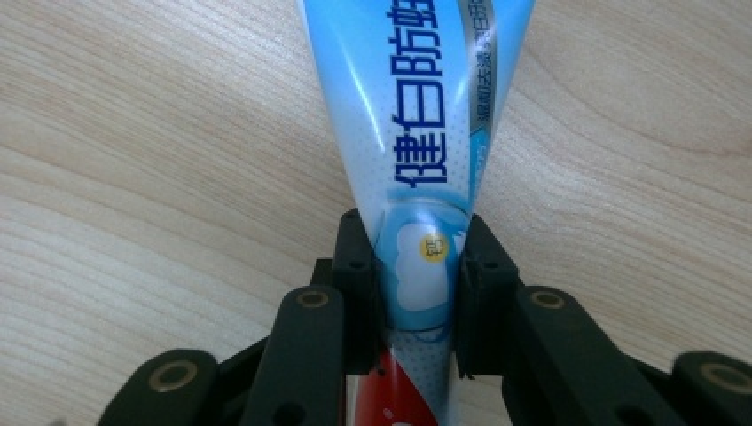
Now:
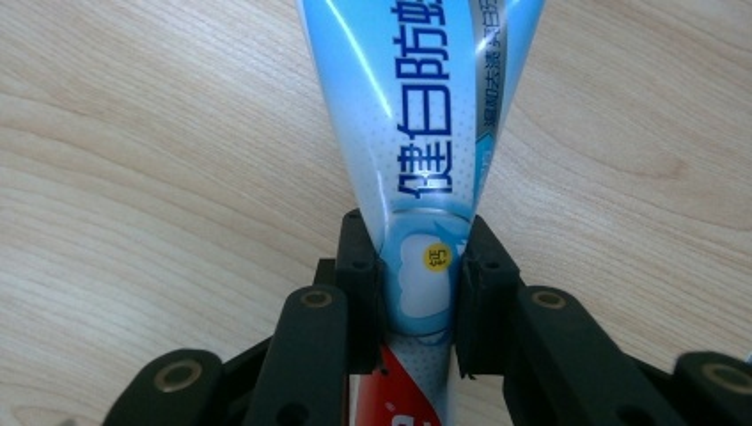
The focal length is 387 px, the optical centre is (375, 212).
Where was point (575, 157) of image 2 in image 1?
[616, 131]
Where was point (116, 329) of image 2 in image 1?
[47, 358]
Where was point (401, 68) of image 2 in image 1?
moved
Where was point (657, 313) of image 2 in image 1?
[715, 326]
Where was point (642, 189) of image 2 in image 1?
[703, 170]
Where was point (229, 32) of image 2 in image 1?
out of view
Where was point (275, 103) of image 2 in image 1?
[225, 71]
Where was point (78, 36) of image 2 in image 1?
out of view
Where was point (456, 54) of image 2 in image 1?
moved
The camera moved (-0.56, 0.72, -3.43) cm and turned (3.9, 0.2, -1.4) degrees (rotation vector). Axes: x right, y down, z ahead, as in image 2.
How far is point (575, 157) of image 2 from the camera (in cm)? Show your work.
Same point in image 1: (616, 131)
Lens distortion: small
With the camera's turn undone = (616, 131) rotated by (-3.9, -0.2, 1.4) degrees = (613, 164)
Parallax in x = 613 - 575 = 38 px
Pixels from centre = 613 - 375 = 238 px
Depth = (focal length * move right - pixels from centre * move ahead) / parallax = (387 * (-0.56) - 238 * (-3.43)) / 38 = (-216.72 - (-816.34)) / 38 = 599.62 / 38 = 15.8 cm
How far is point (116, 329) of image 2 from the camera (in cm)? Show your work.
Same point in image 1: (47, 358)
Lens distortion: small
With the camera's turn undone = (47, 358) rotated by (-3.9, -0.2, 1.4) degrees = (31, 381)
Parallax in x = 31 - 116 = -85 px
Pixels from centre = 31 - 375 = -344 px
Depth = (focal length * move right - pixels from centre * move ahead) / parallax = (387 * (-0.56) - (-344) * (-3.43)) / (-85) = (-216.72 - 1179.92) / (-85) = -1396.64 / (-85) = 16.4 cm
